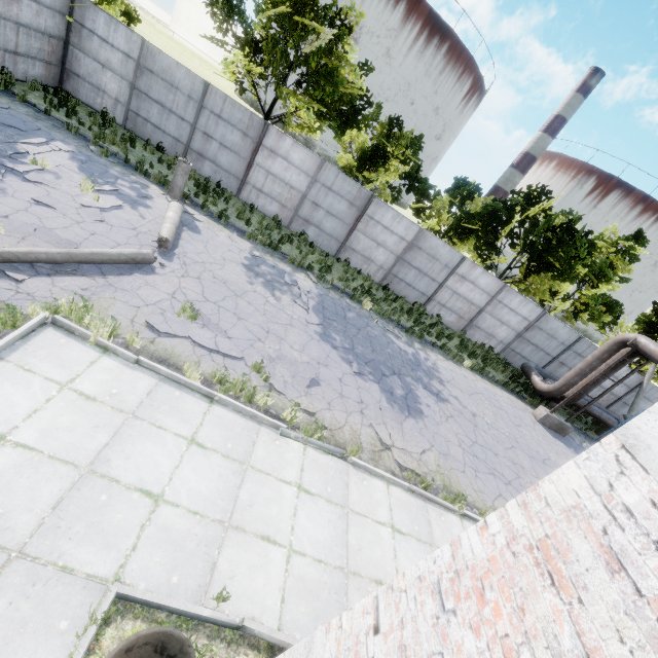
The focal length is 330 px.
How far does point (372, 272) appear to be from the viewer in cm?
1802

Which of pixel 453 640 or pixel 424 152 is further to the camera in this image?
pixel 424 152

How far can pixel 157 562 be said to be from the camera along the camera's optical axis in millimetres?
3924

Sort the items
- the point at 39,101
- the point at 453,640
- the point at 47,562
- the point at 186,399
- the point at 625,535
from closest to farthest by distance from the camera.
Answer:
the point at 625,535 < the point at 453,640 < the point at 47,562 < the point at 186,399 < the point at 39,101

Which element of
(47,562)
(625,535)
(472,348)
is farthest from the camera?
(472,348)

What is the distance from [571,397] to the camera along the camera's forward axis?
14.6 meters

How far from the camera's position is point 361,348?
11211mm

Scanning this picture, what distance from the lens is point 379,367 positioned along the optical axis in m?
10.8

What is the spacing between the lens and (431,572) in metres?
2.49

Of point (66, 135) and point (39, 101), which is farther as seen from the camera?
point (39, 101)

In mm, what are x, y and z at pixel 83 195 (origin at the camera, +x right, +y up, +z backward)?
(-6836, 3712, -9172)

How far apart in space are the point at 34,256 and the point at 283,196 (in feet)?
39.1

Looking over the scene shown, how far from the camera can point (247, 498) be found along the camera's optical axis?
5105 mm

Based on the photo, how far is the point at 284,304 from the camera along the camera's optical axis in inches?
417

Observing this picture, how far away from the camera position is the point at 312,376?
8.19 m

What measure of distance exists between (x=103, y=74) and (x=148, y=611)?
19.6m

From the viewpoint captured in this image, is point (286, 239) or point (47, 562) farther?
point (286, 239)

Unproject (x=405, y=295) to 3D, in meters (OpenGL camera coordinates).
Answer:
(4.32, 1.89, -18.56)

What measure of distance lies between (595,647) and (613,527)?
1.72 ft

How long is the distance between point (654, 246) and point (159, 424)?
105427 millimetres

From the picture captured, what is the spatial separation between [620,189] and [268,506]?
10108 cm

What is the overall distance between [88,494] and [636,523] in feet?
17.1

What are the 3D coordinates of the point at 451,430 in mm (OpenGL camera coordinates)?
(3816, -3145, -10219)
